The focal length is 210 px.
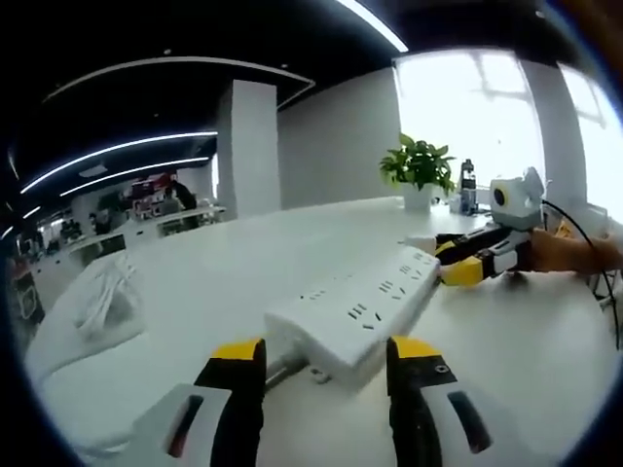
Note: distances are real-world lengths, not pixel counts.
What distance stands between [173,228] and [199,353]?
2554 millimetres

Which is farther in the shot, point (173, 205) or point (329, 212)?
point (173, 205)

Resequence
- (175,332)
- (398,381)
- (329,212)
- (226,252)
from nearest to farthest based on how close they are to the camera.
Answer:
(398,381) < (175,332) < (226,252) < (329,212)

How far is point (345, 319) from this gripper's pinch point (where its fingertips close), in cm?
2.1

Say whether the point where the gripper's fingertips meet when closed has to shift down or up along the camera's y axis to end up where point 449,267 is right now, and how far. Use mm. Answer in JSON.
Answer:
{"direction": "up", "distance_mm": 24}

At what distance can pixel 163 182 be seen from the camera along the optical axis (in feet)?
10.497

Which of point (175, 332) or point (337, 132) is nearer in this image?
point (175, 332)

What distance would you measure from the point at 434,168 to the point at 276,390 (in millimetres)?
950

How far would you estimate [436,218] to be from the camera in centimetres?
65.0

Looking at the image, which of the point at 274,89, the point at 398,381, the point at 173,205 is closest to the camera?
the point at 398,381

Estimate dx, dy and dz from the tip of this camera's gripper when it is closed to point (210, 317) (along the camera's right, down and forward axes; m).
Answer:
(-0.113, 0.027, 0.060)

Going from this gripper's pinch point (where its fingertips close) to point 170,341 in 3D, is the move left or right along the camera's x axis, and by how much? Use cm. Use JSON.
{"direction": "left", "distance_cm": 13.9}

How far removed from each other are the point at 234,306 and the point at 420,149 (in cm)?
95.4

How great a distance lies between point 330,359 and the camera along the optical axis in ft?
0.360

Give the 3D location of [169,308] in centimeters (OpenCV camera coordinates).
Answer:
(-18.5, 8.0, 19.3)

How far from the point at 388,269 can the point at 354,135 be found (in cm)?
271.7

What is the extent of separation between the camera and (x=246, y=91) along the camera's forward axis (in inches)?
85.80

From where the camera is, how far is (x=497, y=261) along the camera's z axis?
6.26 inches

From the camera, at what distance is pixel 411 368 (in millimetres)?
68

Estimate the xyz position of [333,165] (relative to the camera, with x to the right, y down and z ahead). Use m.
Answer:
(0.180, -1.130, 2.828)

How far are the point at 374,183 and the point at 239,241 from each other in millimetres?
2295

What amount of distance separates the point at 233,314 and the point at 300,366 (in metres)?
0.103

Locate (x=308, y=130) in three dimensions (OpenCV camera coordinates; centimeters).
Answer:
(-20.8, -182.6, 296.4)

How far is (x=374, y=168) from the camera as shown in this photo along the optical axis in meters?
2.406

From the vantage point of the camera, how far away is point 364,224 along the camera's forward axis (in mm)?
583

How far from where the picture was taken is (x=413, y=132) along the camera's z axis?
6.345 feet

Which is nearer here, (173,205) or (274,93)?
(173,205)
